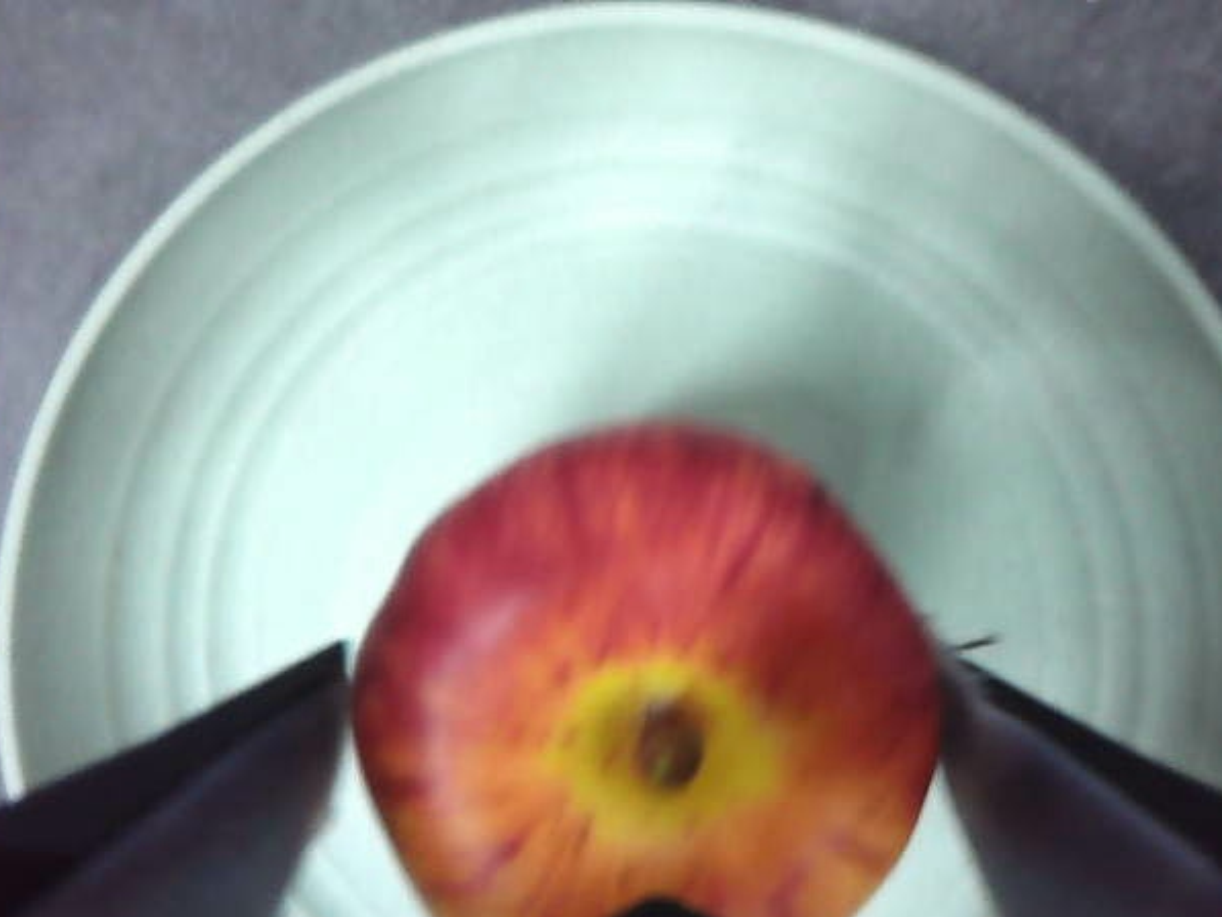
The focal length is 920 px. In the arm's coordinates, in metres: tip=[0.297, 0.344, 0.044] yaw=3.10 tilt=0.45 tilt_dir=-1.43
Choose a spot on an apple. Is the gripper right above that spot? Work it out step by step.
Apple: at (649, 699)
Going straight down, the gripper lands at: (643, 666)
Gap right in the image ≈ 0.004 m
Gap up in the image ≈ 0.002 m
Image right, in the arm's axes = (cos(yaw), sin(yaw)) = (cos(3.10), sin(3.10)) = (-0.999, 0.042)
Image up, in the arm's axes = (-sin(yaw), cos(yaw)) = (-0.042, -0.999)
Move = gap right · image right + gap up · image up = 0.004 · (-0.999, 0.042) + 0.002 · (-0.042, -0.999) = (-0.004, -0.002) m
Goal = tip + move = (0.297, 0.344) + (-0.004, -0.002) = (0.293, 0.342) m
Distance to move = √((-0.004)² + (-0.002)²) = 0.004 m
Lined up (within 0.02 m)? 0.004 < 0.02, so yes
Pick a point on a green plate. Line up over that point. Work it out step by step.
Green plate: at (649, 269)
Going straight down, the gripper lands at: (643, 666)
Gap right in the image ≈ -0.002 m
Gap up in the image ≈ 0.067 m
Image right, in the arm's axes = (cos(yaw), sin(yaw)) = (cos(3.10), sin(3.10)) = (-0.999, 0.042)
Image up, in the arm's axes = (-sin(yaw), cos(yaw)) = (-0.042, -0.999)
Move = gap right · image right + gap up · image up = -0.002 · (-0.999, 0.042) + 0.067 · (-0.042, -0.999) = (-0.001, -0.067) m
Goal = tip + move = (0.297, 0.344) + (-0.001, -0.067) = (0.296, 0.277) m
Distance to move = √((-0.001)² + (-0.067)²) = 0.067 m
Already lined up (within 0.02 m)? 0.067 ≥ 0.02, so no
